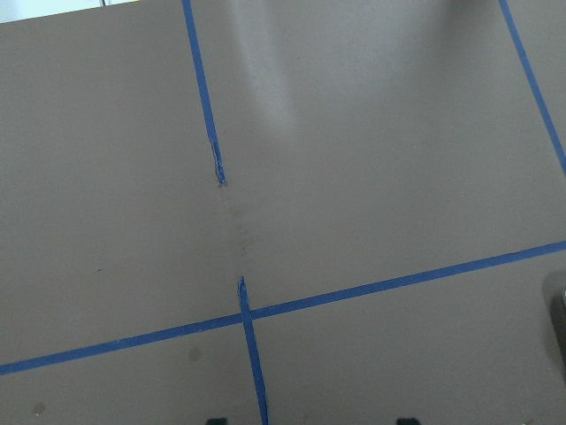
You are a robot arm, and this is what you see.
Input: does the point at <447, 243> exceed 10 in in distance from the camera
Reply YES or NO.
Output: YES.
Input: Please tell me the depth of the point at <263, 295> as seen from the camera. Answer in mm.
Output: About 441 mm.
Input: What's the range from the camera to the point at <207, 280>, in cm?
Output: About 44 cm.
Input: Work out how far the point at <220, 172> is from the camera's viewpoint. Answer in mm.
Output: About 469 mm.
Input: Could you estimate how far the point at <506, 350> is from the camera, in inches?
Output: About 17 in.
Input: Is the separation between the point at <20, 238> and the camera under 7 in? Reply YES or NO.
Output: NO.
